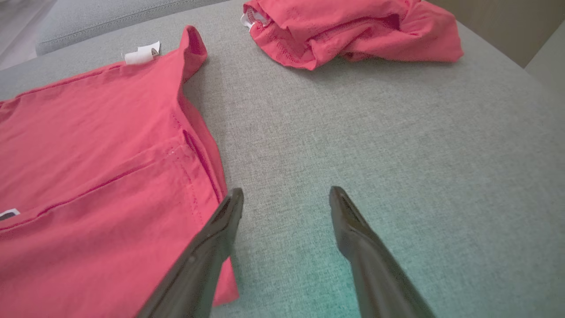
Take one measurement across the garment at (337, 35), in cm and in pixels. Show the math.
Real size ≈ 19.1 cm
Opposite edges: (250, 35), (457, 35)
Size in the image = 457 - 250 = 207 px
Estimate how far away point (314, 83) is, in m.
0.18
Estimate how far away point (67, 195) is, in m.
0.13
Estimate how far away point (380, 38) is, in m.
0.17
